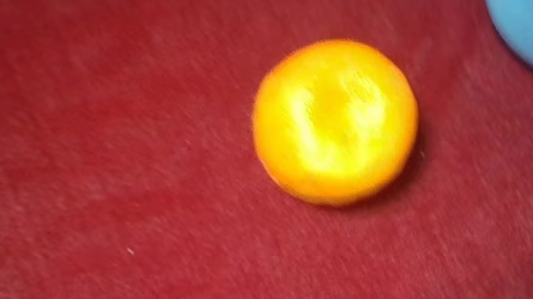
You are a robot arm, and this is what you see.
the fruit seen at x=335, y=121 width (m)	0.07
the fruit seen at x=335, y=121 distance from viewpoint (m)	0.31
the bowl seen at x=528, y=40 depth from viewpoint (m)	0.35
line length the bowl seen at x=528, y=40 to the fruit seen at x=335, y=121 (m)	0.11
